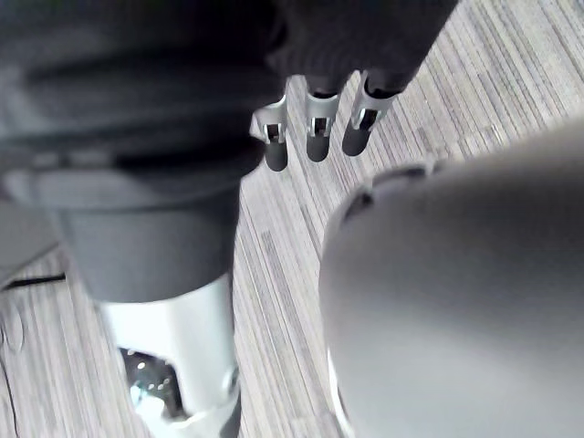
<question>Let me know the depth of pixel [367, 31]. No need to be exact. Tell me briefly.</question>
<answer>6 centimetres or so.</answer>
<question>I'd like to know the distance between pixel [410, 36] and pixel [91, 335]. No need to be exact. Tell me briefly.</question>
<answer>~138 centimetres</answer>
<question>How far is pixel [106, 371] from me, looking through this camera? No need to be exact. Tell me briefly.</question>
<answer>Around 103 centimetres.</answer>
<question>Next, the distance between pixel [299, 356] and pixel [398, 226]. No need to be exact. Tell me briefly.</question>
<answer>Roughly 71 centimetres.</answer>
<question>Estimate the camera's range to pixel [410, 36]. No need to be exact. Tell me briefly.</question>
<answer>That's 7 centimetres.</answer>
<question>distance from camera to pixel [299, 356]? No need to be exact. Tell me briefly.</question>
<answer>It's roughly 71 centimetres from the lens.</answer>
